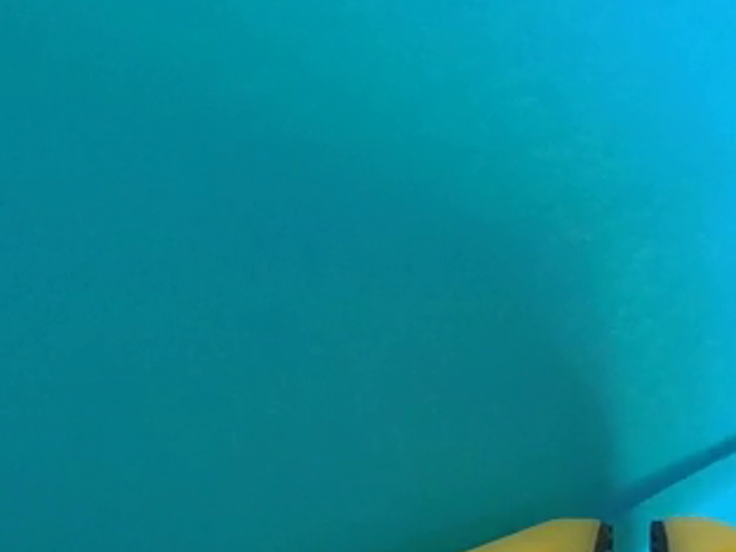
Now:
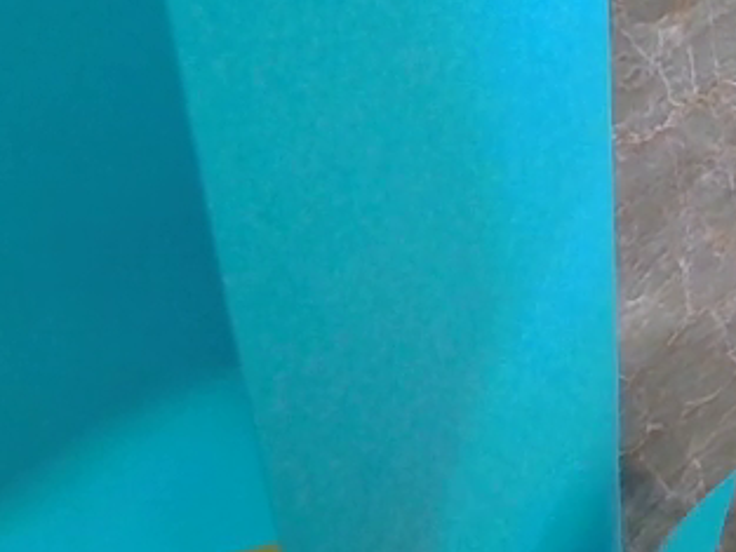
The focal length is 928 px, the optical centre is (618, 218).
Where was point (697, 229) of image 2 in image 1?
out of view
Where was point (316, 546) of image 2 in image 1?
on the gripper
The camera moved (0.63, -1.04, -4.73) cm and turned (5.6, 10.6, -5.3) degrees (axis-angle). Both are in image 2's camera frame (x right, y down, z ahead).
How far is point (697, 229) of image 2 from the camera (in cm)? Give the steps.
Same point in image 1: out of view, so can't triangulate
Depth ≈ 16.8 cm
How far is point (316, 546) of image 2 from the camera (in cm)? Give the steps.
Same point in image 1: it moves with the camera, so can't triangulate
Depth ≈ 7.2 cm
